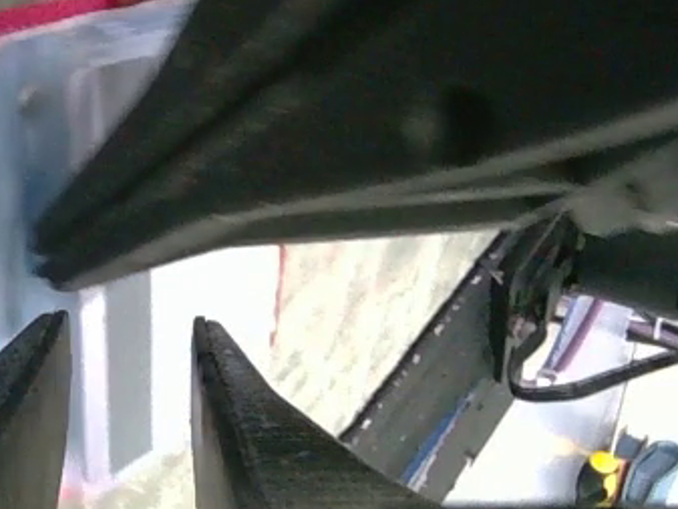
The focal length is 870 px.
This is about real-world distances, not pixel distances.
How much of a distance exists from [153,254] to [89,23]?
0.170ft

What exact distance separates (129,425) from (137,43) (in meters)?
0.077

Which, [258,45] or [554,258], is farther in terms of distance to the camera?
[554,258]

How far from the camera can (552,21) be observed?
2.87 inches

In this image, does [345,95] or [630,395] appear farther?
[630,395]

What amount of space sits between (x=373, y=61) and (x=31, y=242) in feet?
0.243

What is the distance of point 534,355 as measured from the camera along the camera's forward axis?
51.1 cm

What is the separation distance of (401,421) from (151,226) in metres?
0.262

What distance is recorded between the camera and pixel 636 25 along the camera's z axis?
0.221 ft

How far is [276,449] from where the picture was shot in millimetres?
89

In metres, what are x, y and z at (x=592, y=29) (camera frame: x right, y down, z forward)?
(0.019, -0.017, 0.071)

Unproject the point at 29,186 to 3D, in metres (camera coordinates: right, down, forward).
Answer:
(-0.052, -0.012, 0.140)

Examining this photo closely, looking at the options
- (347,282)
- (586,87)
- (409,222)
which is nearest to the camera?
(586,87)

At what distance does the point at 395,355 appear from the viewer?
0.342m

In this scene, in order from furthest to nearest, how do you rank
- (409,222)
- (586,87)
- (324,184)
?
(409,222) > (324,184) > (586,87)

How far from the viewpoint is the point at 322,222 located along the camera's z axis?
0.138 meters

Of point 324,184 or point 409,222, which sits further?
point 409,222

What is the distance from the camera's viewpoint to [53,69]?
0.137 metres

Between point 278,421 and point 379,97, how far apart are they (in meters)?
0.037

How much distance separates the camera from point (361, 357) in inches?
12.31

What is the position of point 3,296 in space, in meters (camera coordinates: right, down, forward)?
(-0.056, 0.007, 0.139)

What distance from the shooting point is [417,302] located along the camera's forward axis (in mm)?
346
